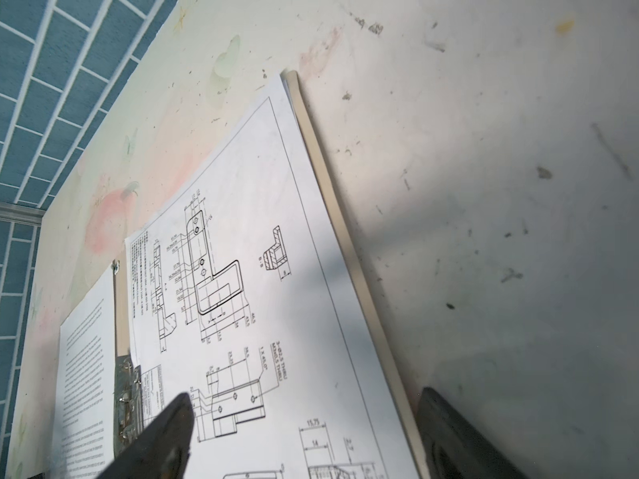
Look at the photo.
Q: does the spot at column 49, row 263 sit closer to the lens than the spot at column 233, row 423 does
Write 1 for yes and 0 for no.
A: 0
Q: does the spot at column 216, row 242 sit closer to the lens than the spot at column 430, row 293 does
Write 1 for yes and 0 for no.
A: 0
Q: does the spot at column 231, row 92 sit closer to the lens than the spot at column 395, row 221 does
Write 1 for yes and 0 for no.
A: 0
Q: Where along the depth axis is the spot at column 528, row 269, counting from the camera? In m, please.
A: 0.090 meters
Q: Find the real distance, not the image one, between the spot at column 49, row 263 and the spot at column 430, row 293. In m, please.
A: 0.696 meters
